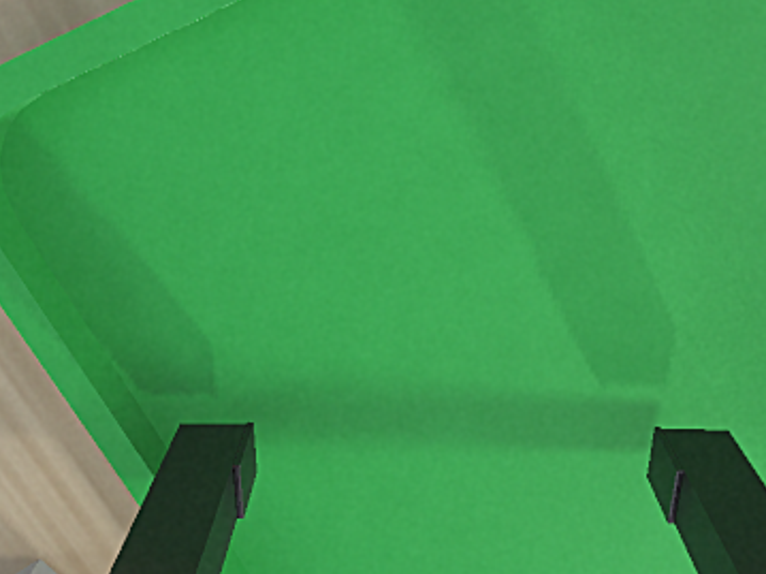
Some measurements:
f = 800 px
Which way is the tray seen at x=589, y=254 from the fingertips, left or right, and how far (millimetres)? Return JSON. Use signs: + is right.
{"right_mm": 25}

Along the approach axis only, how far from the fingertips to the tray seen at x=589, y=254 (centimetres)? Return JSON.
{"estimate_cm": 0.8}

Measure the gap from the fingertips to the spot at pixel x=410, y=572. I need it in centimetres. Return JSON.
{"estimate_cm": 4.0}

